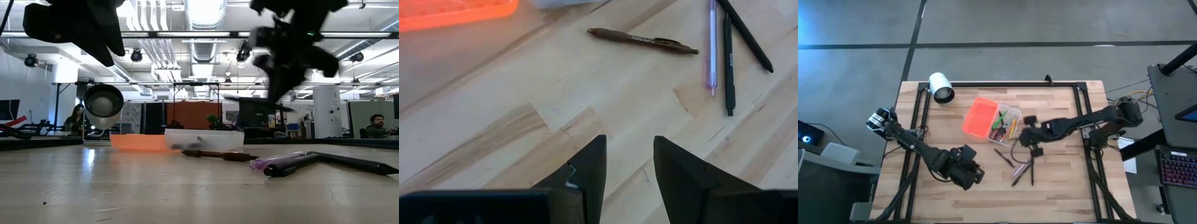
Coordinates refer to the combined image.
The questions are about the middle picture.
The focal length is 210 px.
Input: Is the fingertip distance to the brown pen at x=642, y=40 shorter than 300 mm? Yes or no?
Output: Yes.
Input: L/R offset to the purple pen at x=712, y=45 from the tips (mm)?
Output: 126 mm right.
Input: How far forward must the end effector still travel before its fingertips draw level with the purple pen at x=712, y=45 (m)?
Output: About 0.202 m.
